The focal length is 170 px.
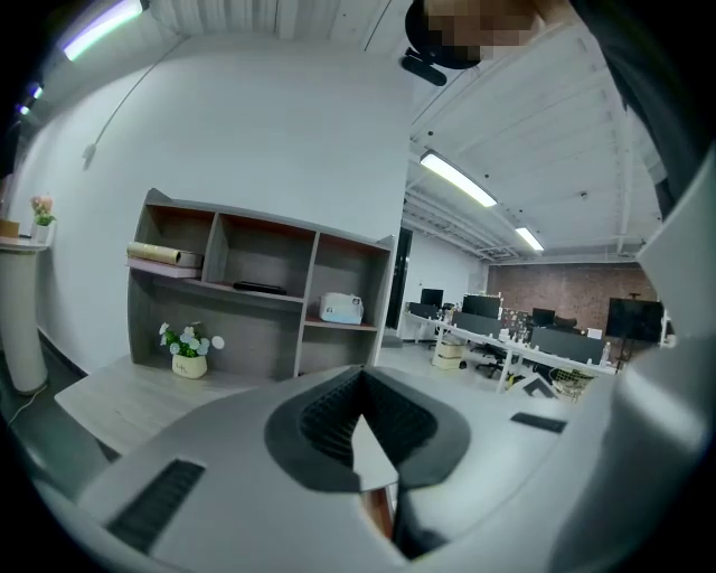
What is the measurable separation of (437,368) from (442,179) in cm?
296.9

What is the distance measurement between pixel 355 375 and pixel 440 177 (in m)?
2.828

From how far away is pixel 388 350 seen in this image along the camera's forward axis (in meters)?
3.071

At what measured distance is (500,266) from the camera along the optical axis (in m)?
4.236

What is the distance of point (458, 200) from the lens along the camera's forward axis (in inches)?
98.95

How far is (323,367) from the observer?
60.6 centimetres

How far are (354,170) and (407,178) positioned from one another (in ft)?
6.880

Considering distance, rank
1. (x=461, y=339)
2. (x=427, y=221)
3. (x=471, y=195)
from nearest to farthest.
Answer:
(x=471, y=195)
(x=461, y=339)
(x=427, y=221)

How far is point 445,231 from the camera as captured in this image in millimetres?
3738

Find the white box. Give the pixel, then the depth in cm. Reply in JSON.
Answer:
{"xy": [342, 307], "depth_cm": 54.0}

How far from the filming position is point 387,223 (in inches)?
26.65

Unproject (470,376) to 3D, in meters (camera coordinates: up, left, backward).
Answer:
(-1.436, -1.756, -2.181)

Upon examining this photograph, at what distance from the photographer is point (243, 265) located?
0.499 meters

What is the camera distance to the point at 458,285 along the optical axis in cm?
420.6

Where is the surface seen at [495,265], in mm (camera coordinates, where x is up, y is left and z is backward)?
(626, -4249, -4408)

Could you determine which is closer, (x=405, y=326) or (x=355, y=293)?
(x=355, y=293)

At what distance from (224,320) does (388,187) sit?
0.835m

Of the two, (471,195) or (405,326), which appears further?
(405,326)
